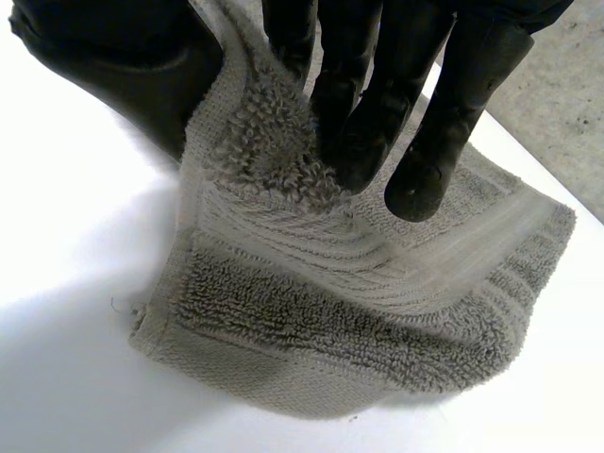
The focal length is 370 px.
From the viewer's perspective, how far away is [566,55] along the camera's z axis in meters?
0.525

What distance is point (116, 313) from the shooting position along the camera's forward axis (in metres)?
0.236

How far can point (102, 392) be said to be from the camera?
214 millimetres

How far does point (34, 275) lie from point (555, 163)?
656mm

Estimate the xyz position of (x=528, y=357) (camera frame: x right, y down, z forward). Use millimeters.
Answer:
(216, 126, 347)

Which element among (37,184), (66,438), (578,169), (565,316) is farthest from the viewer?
(578,169)

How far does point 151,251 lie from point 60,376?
9.1 centimetres

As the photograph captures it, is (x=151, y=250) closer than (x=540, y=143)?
Yes

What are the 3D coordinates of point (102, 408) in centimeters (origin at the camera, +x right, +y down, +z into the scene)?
(-11.2, 10.5, 21.0)

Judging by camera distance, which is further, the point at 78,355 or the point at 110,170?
the point at 110,170

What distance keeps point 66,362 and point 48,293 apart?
4.5 cm

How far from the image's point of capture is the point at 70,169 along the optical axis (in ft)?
0.888

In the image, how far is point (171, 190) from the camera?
0.292 m

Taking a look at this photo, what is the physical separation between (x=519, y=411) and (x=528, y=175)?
342 mm

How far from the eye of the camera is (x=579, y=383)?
352 mm

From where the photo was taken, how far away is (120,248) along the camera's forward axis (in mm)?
257

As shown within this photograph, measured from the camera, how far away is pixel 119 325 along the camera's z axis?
23.3 centimetres

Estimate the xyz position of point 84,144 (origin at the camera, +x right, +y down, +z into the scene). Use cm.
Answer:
(-16.5, -6.0, 28.4)

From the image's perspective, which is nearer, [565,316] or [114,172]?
[114,172]

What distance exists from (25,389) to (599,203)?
68.2 centimetres

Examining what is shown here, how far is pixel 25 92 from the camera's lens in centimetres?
28.7

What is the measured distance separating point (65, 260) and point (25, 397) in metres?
0.082

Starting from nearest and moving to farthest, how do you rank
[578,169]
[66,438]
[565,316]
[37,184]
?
[66,438]
[37,184]
[565,316]
[578,169]
